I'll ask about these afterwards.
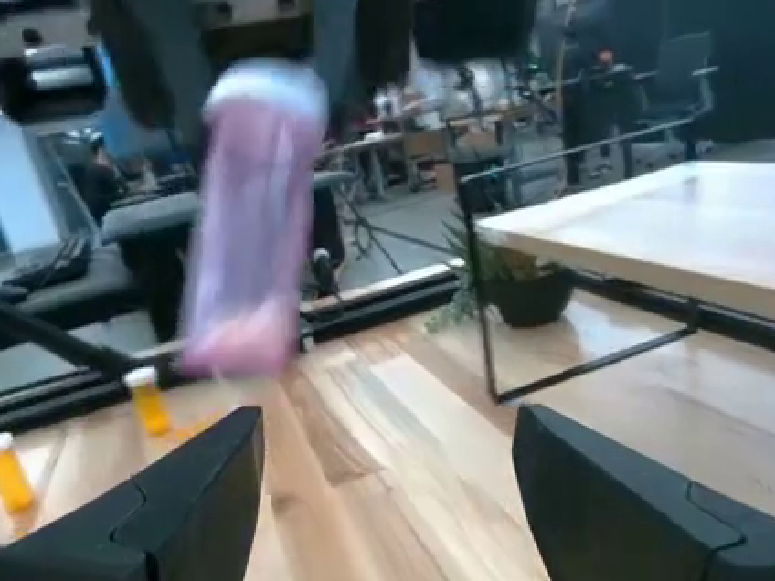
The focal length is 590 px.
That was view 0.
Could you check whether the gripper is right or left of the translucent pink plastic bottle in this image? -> right
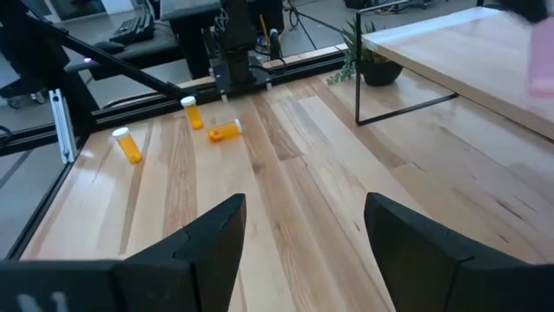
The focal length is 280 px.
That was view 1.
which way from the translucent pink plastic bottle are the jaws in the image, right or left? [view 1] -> left
